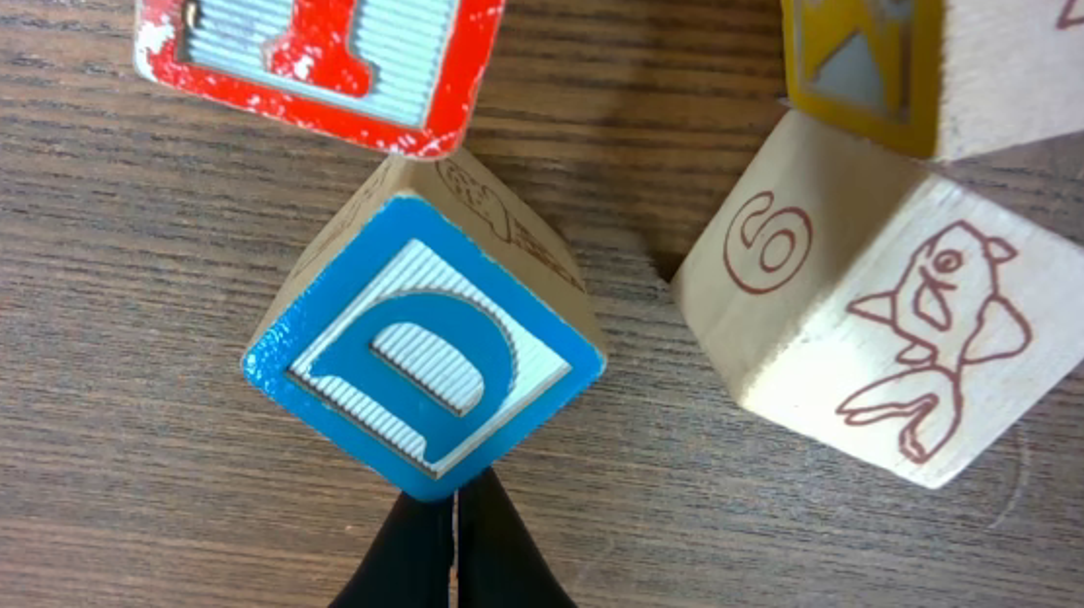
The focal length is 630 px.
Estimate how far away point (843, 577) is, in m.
0.122
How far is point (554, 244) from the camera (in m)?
0.085
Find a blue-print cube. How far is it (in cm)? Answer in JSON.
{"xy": [425, 347], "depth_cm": 6.6}
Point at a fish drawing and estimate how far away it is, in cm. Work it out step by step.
Position in the image: (944, 306)
Edge pixels: (853, 426), (1009, 241)
Span in the image = √((1009 - 853)² + (426 - 241)²) = 242 px
Real span ≈ 2.4 cm
Distance from the camera = focal length · real span / span in the image = 630 · 2.4 / 242 = 6.2 cm
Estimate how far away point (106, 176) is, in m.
0.092
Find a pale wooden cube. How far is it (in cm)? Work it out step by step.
Position in the image: (880, 297)
Edge pixels: (817, 438), (948, 181)
Span in the image = √((948 - 817)² + (438 - 181)²) = 288 px
Real span ≈ 3.0 cm
Distance from the camera = focal length · real span / span in the image = 630 · 3.0 / 288 = 6.6 cm
